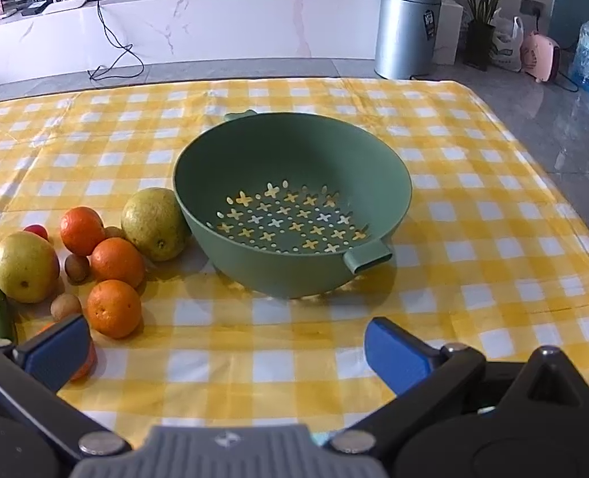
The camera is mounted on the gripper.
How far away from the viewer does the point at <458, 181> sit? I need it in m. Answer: ~0.484 m
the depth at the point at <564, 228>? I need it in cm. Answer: ~43.7 cm
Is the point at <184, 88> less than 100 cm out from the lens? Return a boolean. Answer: true
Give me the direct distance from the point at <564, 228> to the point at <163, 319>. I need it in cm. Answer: ~44.8 cm
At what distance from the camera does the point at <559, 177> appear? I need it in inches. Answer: ~49.8 in
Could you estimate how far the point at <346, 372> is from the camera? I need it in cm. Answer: ~30.8 cm
